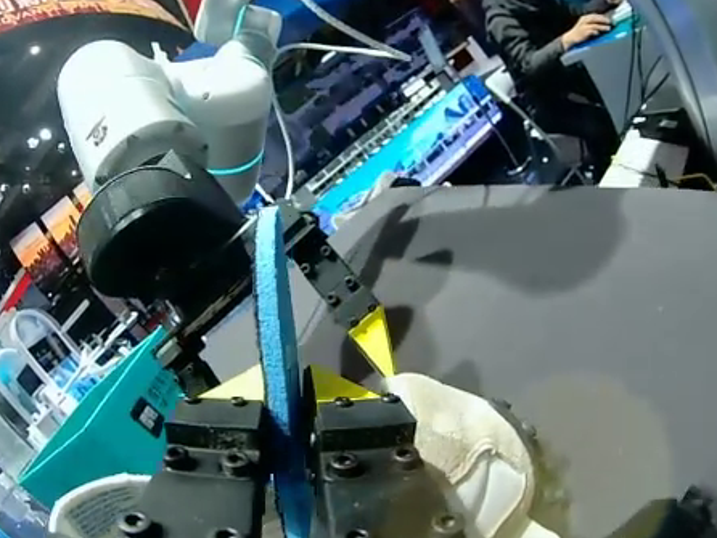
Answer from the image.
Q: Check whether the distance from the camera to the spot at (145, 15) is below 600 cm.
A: yes
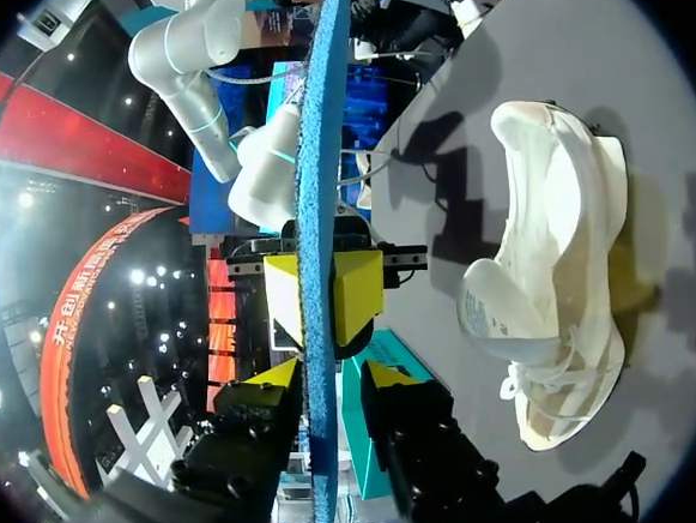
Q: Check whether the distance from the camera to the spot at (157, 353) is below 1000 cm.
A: yes
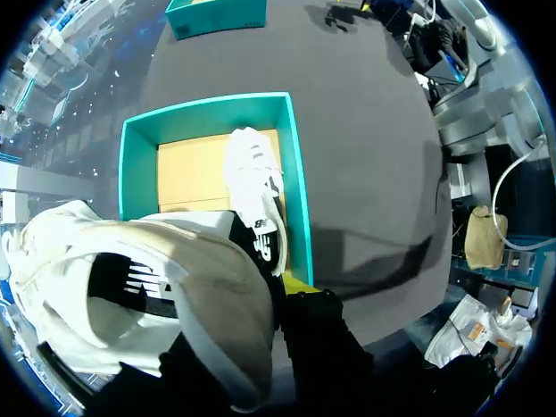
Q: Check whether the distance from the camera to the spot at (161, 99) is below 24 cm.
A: no
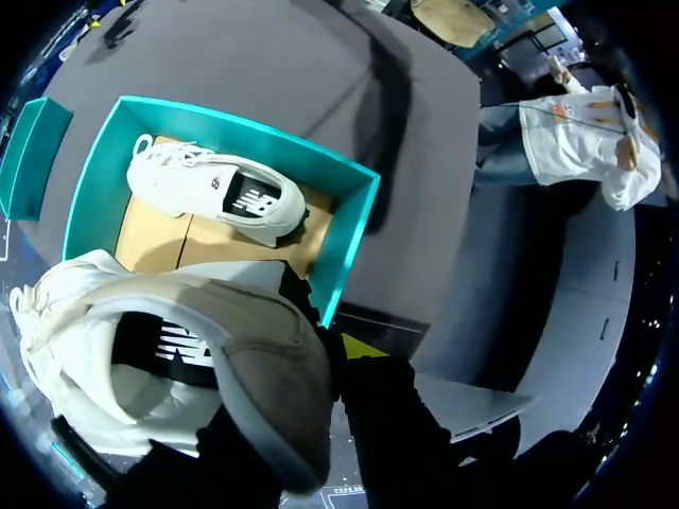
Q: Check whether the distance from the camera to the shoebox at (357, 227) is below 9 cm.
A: no
